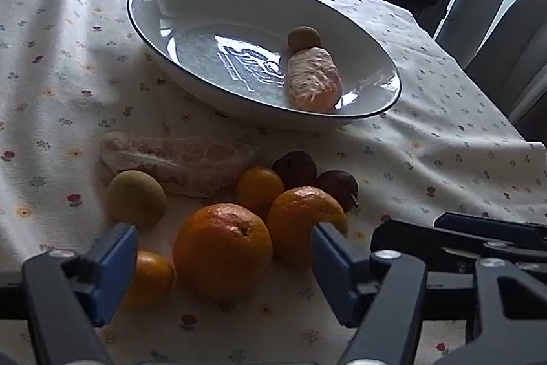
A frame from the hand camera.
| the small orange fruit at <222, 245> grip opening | 0.040 m |
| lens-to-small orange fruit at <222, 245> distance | 0.187 m |
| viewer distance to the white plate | 0.384 m |
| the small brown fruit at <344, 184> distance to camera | 0.255 m |
